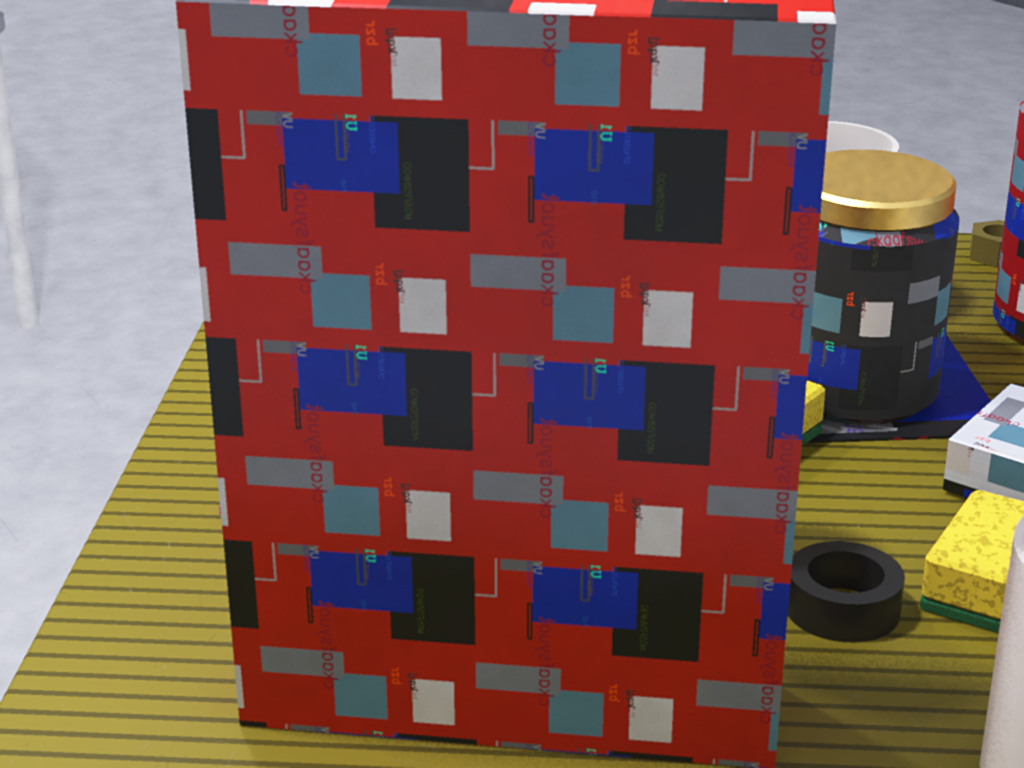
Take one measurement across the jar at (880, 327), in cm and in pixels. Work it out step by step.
Real size ≈ 13.8 cm
Edge pixels: (873, 424), (895, 152)
Size in pixels = √((895 − 873)² + (424 − 152)²) = 273 px
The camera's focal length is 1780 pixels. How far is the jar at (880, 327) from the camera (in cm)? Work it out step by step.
Distance = focal length × real size / size in pixels = 1780 × 13.8 / 273 = 90.0 cm
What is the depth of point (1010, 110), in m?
3.47
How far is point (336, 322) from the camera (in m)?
0.60
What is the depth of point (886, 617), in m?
0.73
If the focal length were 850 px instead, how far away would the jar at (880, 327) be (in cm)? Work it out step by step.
Distance = focal length × real size / size in pixels = 850 × 13.8 / 273 = 43.0 cm
